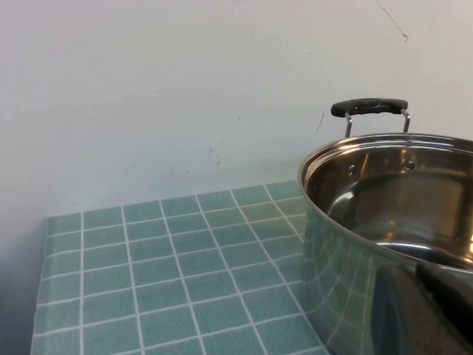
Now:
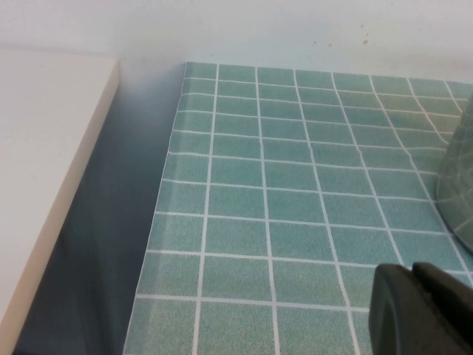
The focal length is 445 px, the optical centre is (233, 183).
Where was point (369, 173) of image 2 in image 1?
[243, 298]
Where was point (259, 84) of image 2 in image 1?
[127, 224]
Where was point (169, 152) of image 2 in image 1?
[35, 335]
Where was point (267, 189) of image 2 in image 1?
[146, 349]
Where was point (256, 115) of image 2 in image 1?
[126, 262]
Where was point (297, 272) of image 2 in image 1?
out of view
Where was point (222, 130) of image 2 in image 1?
[92, 290]
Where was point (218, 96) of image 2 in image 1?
[85, 250]
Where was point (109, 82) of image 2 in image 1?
out of view
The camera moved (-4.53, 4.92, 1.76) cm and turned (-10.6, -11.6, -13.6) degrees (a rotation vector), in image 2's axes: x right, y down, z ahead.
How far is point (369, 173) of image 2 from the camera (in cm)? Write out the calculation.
In image 1: (243, 298)
Lens distortion: small
With the camera's turn undone = (243, 298) rotated by (10.6, 11.6, 13.6) degrees = (315, 225)
Parallax in x = 315 - 369 = -54 px
Pixels from centre = 315 - 233 = 82 px
Depth = (focal length · move right - pixels from centre · move ahead) / parallax = (445 · (-4.53) - 82 · 1.76) / (-54) = (-2015.85 - 144.32) / (-54) = -2160.17 / (-54) = 40.0 cm
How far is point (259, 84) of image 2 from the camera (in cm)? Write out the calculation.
In image 1: (127, 224)
Lens distortion: small
With the camera's turn undone = (127, 224) rotated by (10.6, 11.6, 13.6) degrees = (221, 127)
Parallax in y = 127 - 84 = 43 px
Pixels from centre = 127 - 183 = -56 px
Depth = (focal length · move down - pixels from centre · move ahead) / parallax = (445 · 4.92 - (-56) · 1.76) / 43 = (2189.4 - (-98.56)) / 43 = 2287.96 / 43 = 53.2 cm
